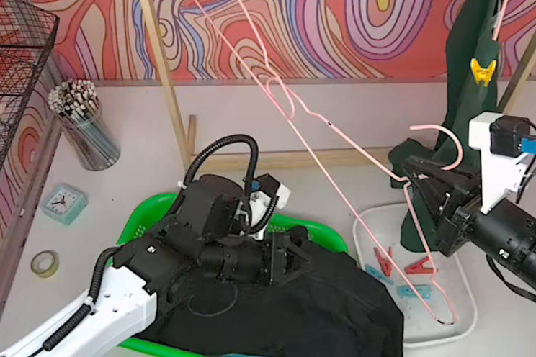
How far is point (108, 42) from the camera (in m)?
1.178
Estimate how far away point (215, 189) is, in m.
0.615
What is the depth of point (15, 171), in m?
1.080
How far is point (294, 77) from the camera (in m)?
1.267
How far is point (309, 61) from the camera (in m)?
1.234
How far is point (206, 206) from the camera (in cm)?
59.7
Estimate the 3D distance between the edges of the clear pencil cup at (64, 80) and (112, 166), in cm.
19.9
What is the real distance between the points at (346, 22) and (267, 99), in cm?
52.2
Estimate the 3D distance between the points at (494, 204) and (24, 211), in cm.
92.8
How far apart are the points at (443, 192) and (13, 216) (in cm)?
89.0
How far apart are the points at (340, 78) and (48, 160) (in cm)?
67.6
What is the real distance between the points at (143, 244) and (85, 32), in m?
0.726
